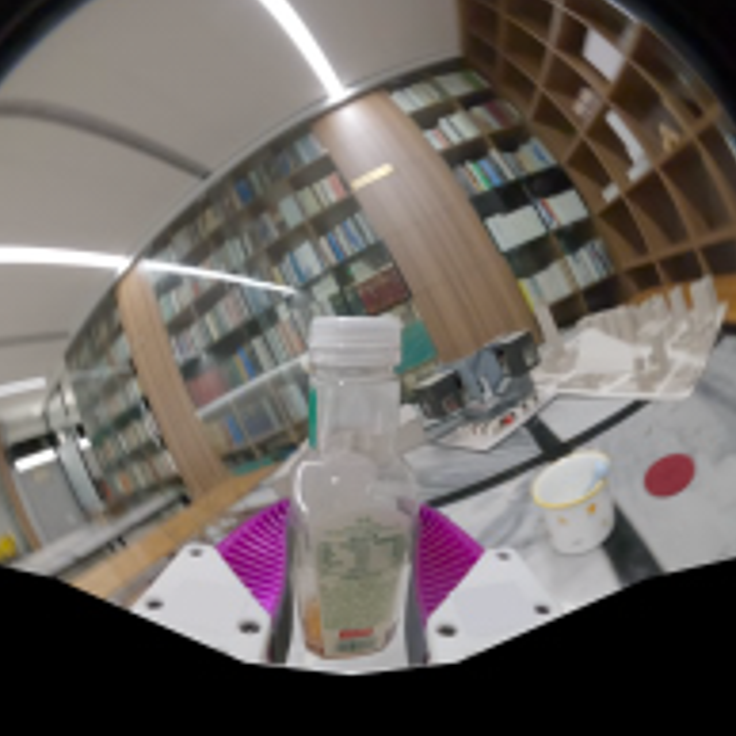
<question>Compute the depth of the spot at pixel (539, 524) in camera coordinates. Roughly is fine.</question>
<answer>It's roughly 38 cm from the lens.</answer>
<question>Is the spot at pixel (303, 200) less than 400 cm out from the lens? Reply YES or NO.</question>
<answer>YES</answer>
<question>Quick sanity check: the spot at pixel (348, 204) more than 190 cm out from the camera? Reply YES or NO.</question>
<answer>YES</answer>
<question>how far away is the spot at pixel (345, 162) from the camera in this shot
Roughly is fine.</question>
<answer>It's 237 cm away.</answer>
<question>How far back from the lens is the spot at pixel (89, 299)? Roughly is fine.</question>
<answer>Maybe 312 cm.</answer>
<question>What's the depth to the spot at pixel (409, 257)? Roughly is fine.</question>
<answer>About 235 cm.</answer>
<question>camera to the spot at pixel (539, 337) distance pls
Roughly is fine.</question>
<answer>Depth: 221 cm.</answer>
